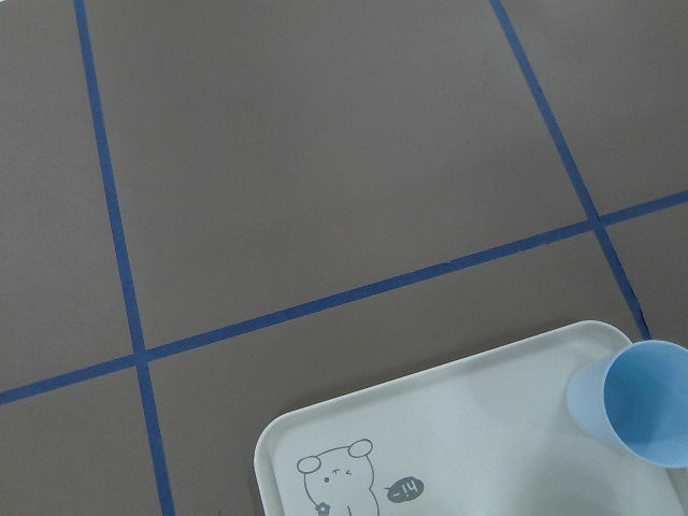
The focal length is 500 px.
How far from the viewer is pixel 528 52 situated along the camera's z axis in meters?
0.47

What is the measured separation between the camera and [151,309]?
42.1 cm

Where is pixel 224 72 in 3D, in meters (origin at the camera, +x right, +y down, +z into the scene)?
(-0.115, -0.180, 0.479)

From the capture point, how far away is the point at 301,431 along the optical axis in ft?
1.28

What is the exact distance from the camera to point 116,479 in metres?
0.39

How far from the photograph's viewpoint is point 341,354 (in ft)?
1.33

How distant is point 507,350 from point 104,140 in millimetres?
403

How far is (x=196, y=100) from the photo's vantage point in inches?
18.57

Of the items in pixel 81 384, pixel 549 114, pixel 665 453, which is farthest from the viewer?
pixel 549 114

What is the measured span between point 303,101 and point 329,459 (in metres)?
0.31

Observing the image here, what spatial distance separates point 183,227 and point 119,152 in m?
0.10

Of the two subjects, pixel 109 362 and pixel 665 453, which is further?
pixel 109 362

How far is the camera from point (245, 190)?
0.45m

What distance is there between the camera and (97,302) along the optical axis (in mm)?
424

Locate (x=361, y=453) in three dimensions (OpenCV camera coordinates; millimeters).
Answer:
(13, 148, 385)

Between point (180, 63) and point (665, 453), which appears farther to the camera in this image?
point (180, 63)

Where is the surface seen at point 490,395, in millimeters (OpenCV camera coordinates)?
(115, 105, 393)

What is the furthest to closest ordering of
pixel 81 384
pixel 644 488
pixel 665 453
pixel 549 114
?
pixel 549 114
pixel 81 384
pixel 644 488
pixel 665 453

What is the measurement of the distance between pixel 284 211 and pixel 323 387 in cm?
15.5

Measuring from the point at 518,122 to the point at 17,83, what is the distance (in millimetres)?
479

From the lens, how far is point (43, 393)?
0.41 m

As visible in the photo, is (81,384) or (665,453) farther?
(81,384)

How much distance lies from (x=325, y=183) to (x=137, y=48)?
9.29 inches
